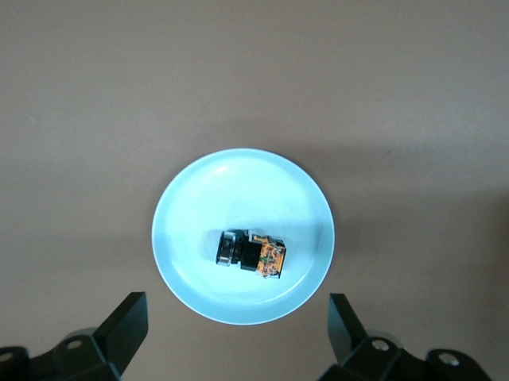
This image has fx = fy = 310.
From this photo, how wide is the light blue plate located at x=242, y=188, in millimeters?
185 mm
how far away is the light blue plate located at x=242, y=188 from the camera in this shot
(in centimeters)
31.9 cm
